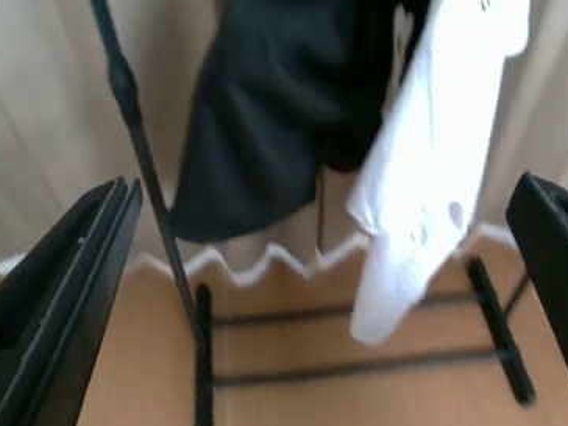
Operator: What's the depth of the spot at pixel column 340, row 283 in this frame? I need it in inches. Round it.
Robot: The estimated depth of the spot at pixel column 340, row 283 from the camera is 55 inches.
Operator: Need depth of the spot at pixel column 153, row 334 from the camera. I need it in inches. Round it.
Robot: The depth of the spot at pixel column 153, row 334 is 53 inches.
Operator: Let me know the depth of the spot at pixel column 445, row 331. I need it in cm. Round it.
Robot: The spot at pixel column 445, row 331 appears at a camera distance of 129 centimetres.
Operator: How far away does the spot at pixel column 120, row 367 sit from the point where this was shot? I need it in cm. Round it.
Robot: From the lens, the spot at pixel column 120, row 367 is about 127 centimetres away.
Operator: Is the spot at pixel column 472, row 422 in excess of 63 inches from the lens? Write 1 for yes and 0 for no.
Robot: 0
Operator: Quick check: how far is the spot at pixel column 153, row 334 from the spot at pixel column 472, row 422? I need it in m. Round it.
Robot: The estimated distance from the spot at pixel column 472, row 422 to the spot at pixel column 153, row 334 is 0.81 metres.
